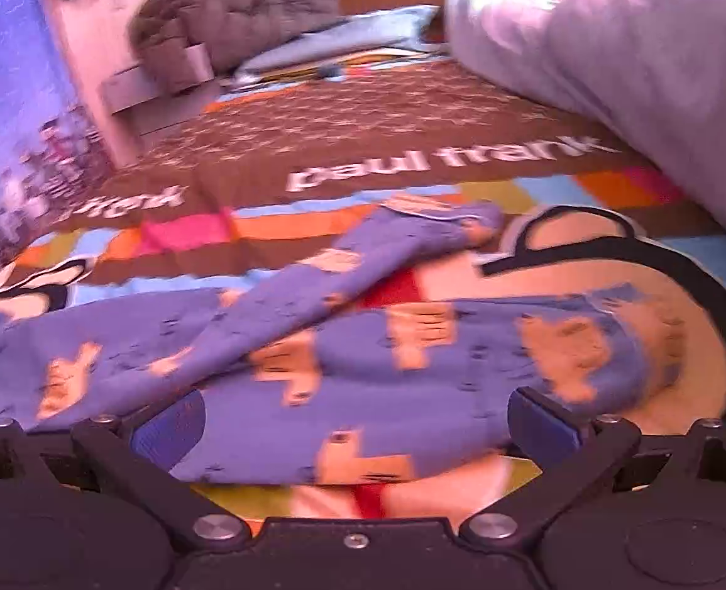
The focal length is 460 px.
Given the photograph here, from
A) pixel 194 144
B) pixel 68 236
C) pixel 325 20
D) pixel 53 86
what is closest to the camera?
pixel 68 236

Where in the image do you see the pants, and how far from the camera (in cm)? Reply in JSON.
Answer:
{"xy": [351, 347], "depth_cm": 30.5}

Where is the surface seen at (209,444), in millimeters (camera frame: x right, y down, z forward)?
(-86, 85, 247)

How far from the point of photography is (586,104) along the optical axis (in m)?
0.542

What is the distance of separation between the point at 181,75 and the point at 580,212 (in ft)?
4.454

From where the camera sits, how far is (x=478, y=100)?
2.493 feet

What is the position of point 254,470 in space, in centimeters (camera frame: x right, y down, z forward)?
(-5.4, 8.9, 22.3)

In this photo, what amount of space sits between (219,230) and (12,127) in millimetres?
935

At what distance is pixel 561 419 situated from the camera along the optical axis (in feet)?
0.317

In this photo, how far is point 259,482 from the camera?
0.713ft

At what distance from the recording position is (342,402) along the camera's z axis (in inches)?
10.58

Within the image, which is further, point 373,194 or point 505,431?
point 373,194

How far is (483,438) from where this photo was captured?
218 mm

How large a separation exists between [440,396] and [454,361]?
0.032 metres

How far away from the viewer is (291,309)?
33.2 centimetres

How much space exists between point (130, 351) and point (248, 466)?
6.57 inches

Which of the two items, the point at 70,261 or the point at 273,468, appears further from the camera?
the point at 70,261

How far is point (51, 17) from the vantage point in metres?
1.067
